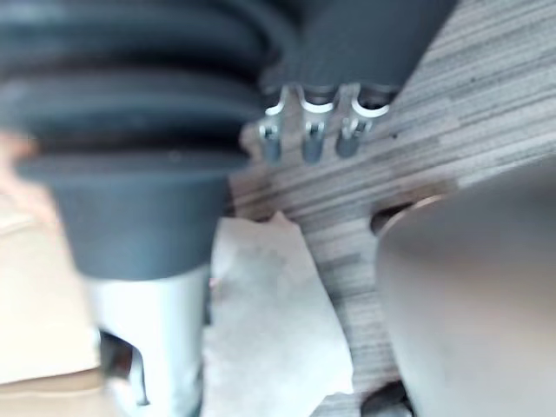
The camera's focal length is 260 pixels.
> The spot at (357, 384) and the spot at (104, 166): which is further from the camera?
spot at (357, 384)
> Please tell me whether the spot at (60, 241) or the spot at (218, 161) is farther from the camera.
spot at (60, 241)
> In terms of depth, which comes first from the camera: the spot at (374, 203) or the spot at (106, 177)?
spot at (106, 177)
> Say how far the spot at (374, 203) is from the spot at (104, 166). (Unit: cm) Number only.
57.1
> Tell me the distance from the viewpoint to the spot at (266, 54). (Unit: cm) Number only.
6.3
